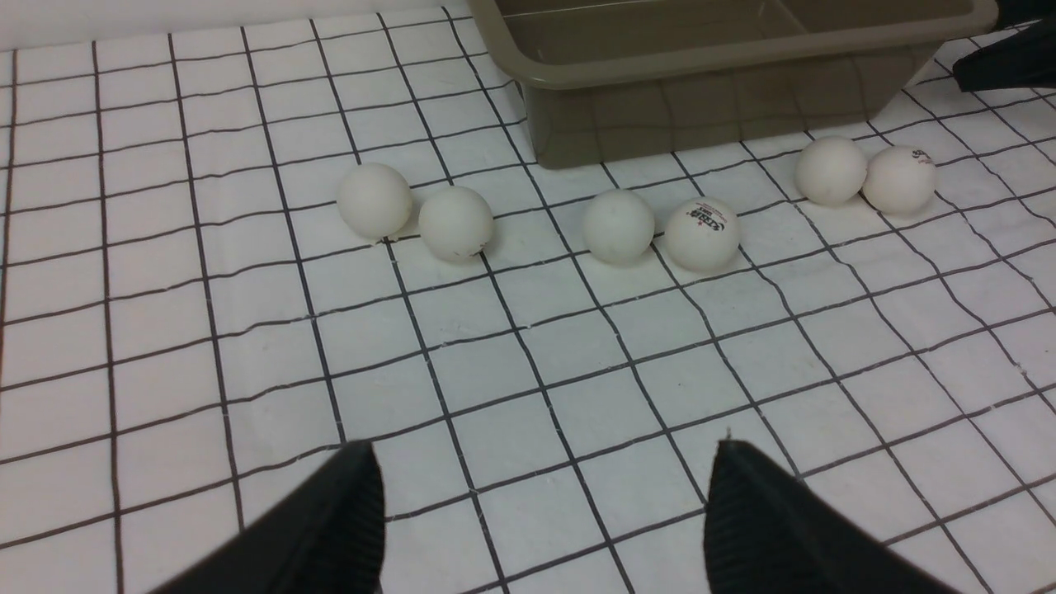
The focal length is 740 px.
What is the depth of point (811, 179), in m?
0.454
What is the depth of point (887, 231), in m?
0.456
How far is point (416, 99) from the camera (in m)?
0.502
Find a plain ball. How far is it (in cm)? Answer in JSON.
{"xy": [617, 217], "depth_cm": 40.0}
